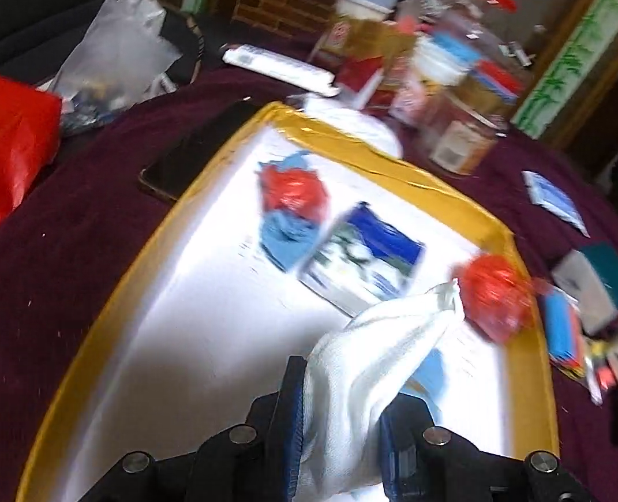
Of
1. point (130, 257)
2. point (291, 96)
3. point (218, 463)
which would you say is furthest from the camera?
point (291, 96)

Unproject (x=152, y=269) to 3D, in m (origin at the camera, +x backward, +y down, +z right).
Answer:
(-0.149, 0.007, -0.071)

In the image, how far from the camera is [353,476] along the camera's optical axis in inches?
3.46

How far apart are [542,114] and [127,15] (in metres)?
1.48

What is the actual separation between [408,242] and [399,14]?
1.019 ft

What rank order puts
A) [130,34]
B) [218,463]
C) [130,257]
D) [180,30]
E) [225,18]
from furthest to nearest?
1. [225,18]
2. [180,30]
3. [130,34]
4. [130,257]
5. [218,463]

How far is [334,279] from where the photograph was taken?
188 millimetres

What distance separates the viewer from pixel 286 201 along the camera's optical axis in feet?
0.68

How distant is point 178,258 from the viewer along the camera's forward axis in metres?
0.18

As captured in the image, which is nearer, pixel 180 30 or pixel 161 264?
pixel 161 264

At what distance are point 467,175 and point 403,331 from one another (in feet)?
1.14

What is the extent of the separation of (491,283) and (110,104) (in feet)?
2.89

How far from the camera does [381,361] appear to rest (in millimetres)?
108

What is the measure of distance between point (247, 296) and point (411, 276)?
0.315 feet

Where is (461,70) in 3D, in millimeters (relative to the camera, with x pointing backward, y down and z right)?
(-365, -226, 182)

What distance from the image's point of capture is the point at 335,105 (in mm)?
382

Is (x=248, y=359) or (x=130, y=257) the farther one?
(x=130, y=257)

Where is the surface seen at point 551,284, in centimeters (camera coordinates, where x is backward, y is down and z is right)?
(-31.8, 3.3, 26.2)

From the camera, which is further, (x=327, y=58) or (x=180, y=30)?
(x=180, y=30)

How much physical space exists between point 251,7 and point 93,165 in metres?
1.24

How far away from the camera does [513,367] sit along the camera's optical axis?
20.5 cm

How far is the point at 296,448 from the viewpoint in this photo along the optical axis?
0.08 meters

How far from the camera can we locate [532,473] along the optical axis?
5.4 centimetres
